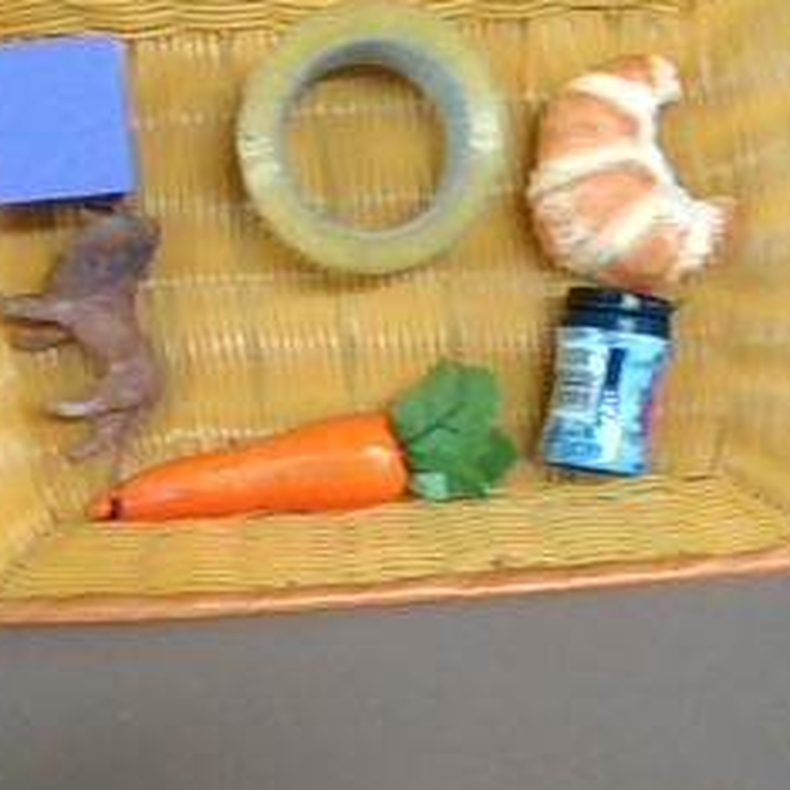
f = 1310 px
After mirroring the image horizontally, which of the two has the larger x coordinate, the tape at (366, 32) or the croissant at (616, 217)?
The tape
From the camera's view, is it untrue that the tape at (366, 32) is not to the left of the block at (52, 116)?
No
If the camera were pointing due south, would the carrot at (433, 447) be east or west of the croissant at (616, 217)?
East
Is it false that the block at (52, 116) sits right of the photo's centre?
Yes
